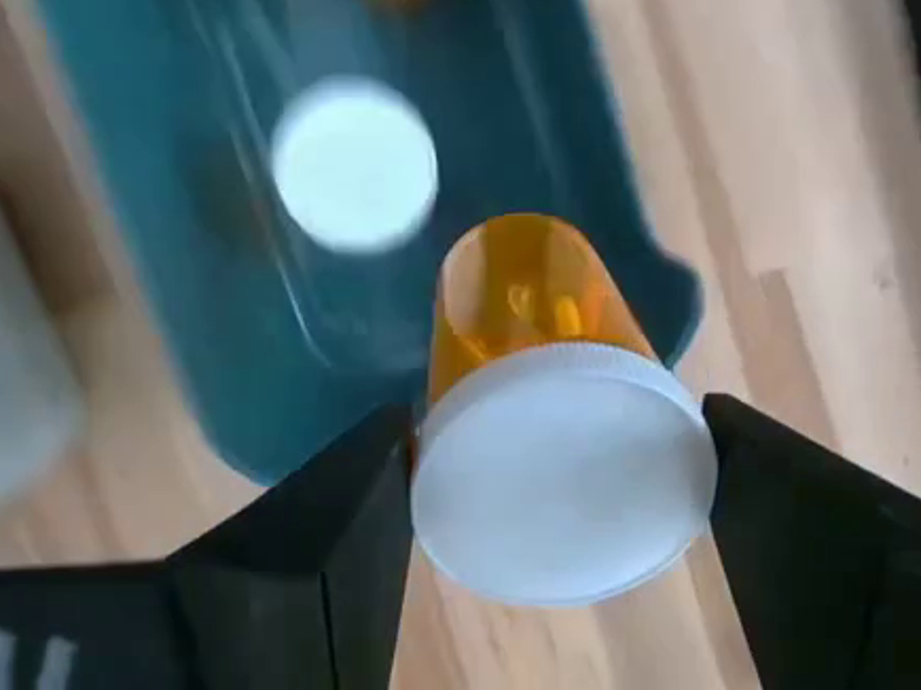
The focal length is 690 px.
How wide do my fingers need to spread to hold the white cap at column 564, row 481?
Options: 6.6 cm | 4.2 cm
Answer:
4.2 cm
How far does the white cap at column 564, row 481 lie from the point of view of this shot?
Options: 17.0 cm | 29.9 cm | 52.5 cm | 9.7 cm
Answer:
9.7 cm
